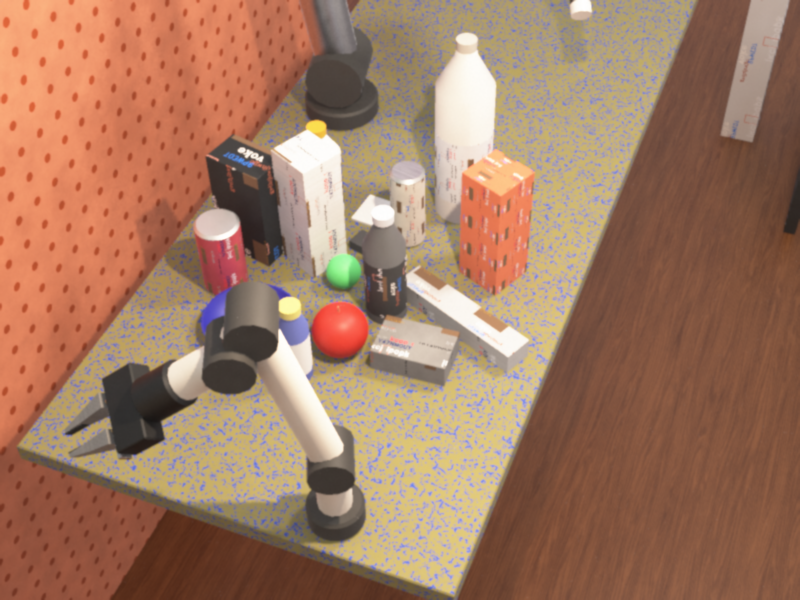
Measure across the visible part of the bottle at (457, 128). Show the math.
Real span ≈ 8.5 cm
Endpoints: (435, 128), (493, 128)
Span in pixels = 493 − 435 = 58 px
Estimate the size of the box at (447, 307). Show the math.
Real span ≈ 21.0 cm
Endpoints: (407, 279), (522, 359)
Span in pixels = √((522 − 407)² + (359 − 279)²) = 140 px
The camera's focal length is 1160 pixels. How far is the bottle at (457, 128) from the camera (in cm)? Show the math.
Depth = focal length × real span / span in pixels = 1160 × 8.5 / 58 = 170.0 cm
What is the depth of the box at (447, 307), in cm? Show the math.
Depth = focal length × real span / span in pixels = 1160 × 21.0 / 140 = 174.0 cm
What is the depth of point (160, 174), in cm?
211.0
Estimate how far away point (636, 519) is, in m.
2.476
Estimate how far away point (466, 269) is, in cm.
173.1
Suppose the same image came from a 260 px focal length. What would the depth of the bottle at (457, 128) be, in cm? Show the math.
Depth = focal length × real span / span in pixels = 260 × 8.5 / 58 = 38.1 cm
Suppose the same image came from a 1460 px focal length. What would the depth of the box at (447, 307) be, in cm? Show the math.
Depth = focal length × real span / span in pixels = 1460 × 21.0 / 140 = 219.0 cm
